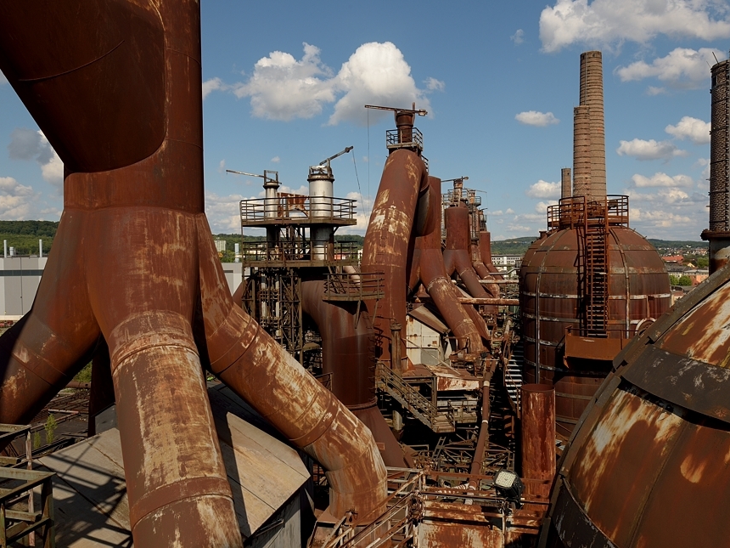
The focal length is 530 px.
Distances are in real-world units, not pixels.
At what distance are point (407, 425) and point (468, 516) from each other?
12466 mm

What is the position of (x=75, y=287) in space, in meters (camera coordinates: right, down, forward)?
(-4.52, 0.21, 8.42)

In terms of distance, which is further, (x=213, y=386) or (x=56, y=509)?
(x=213, y=386)

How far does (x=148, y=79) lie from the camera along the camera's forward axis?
26.6 feet

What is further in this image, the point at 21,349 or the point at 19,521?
the point at 21,349

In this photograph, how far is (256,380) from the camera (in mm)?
9353

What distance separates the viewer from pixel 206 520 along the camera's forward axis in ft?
20.3

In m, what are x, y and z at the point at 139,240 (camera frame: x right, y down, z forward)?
(-3.38, -0.51, 8.07)

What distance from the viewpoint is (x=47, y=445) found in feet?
34.7

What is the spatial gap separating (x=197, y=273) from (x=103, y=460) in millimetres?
3481

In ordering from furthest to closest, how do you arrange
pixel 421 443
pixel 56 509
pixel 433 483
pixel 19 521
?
pixel 421 443, pixel 433 483, pixel 56 509, pixel 19 521

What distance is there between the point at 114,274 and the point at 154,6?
418 cm

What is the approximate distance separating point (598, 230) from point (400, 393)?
29.0ft

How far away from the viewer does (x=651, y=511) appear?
3201 mm

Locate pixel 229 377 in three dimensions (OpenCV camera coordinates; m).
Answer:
(-2.36, 1.81, 9.35)

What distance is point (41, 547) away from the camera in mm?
6828

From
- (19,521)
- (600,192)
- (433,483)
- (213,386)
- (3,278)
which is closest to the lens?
(19,521)

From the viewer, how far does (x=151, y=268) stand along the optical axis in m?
8.07

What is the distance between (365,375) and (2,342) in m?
9.04

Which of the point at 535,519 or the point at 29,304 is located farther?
the point at 29,304

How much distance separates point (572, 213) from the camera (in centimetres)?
1790

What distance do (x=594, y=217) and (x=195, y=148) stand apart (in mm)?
13367

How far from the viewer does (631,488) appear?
135 inches
